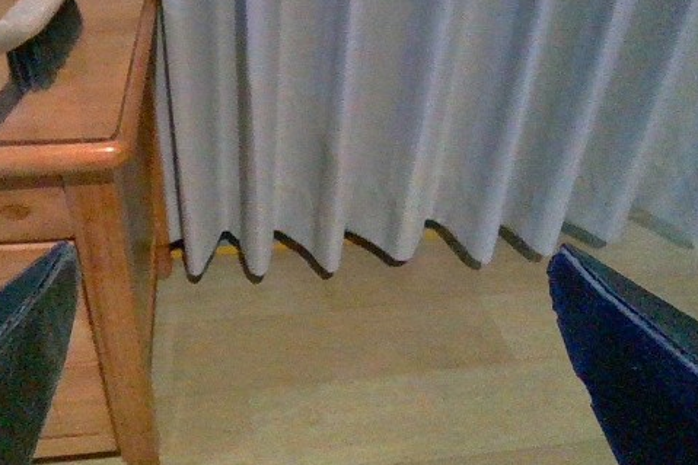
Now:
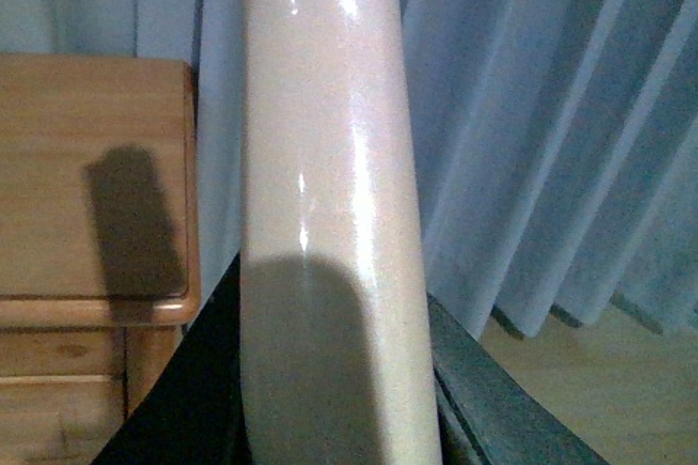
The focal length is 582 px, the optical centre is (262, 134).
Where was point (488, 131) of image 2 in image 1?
[469, 30]
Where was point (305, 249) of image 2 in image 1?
moved
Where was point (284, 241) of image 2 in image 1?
moved
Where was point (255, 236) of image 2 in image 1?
moved
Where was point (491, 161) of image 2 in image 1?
[478, 63]
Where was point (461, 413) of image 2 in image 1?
on the gripper
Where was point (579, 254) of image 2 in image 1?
[589, 166]
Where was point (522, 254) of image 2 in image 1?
[526, 167]
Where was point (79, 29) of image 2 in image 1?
out of view
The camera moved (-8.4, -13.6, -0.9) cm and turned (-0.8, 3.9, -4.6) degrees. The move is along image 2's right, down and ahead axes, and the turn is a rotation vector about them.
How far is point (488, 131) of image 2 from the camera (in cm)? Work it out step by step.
Match in image 1: (469, 30)
Lens distortion: small
Corrected for the turn = (469, 30) rotated by (0.8, -3.9, 4.6) degrees = (434, 39)
Parallax in y = 39 − 131 = -92 px
Pixels from centre = 39 − 134 = -95 px
Depth = (focal length × move down − pixels from centre × move ahead) / parallax = (582 × (-13.6) − (-95) × (-0.9)) / (-92) = (-7915.2 − 85.5) / (-92) = -8000.7 / (-92) = 87.0 cm
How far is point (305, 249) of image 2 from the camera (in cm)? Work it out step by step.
Match in image 1: it moved, so can't triangulate
Estimated depth ≈ 6.8 cm
